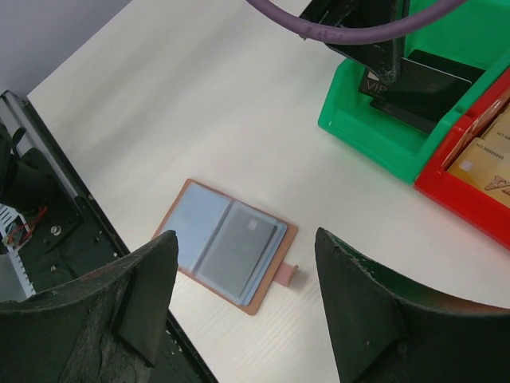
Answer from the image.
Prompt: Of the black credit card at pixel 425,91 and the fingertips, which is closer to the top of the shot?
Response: the black credit card at pixel 425,91

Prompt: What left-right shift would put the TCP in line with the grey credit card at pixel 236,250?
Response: left: 0.6 in

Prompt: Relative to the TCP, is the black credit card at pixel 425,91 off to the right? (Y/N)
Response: Y

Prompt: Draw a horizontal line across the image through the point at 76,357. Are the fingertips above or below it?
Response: above

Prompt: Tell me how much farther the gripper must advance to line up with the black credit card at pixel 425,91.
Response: 8.0 in

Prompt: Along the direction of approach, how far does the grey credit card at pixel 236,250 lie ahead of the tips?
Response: 3.6 in

